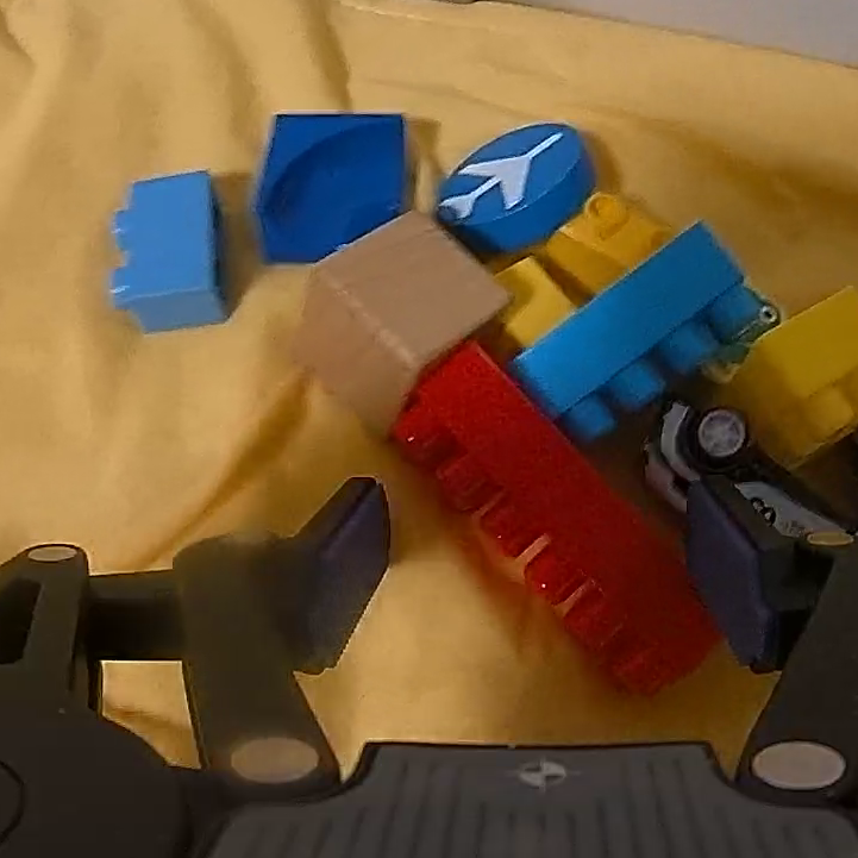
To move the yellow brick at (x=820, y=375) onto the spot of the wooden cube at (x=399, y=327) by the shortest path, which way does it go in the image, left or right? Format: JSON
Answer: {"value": "left"}
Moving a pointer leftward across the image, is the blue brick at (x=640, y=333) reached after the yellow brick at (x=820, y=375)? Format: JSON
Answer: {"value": "yes"}
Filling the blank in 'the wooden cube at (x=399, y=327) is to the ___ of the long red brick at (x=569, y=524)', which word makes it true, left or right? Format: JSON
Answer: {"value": "left"}
